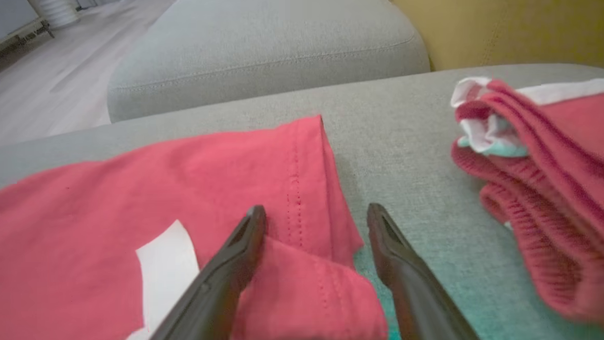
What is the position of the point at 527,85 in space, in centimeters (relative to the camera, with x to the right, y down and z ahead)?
(19.9, -7.5, 21.5)

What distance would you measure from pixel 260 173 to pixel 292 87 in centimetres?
31.5

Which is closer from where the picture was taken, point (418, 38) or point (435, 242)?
point (435, 242)

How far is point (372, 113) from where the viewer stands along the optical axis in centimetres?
19.7

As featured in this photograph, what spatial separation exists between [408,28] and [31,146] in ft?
1.690

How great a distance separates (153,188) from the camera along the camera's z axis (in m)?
0.118

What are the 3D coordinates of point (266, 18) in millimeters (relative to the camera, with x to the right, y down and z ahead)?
(-60, -258, 452)

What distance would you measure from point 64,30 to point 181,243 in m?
3.410

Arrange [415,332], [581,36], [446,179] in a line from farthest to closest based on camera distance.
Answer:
1. [581,36]
2. [446,179]
3. [415,332]

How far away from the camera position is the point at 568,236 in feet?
0.253

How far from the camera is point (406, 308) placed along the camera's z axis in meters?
0.064

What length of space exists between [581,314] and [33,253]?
0.714 feet

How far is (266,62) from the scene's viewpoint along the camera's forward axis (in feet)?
1.303

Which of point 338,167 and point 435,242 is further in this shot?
point 338,167

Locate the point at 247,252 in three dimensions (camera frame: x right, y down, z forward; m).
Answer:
(-0.018, 0.028, 0.083)

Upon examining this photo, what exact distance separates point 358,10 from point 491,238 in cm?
46.2

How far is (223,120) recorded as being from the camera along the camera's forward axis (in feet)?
0.730

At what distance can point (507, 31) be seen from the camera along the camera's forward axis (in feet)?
1.056

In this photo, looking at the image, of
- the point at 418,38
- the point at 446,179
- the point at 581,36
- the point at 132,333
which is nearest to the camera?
the point at 132,333

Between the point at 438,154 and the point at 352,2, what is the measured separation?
1.466ft

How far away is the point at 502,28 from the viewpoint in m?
0.323

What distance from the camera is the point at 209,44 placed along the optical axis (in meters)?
0.422

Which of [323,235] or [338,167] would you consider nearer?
[323,235]
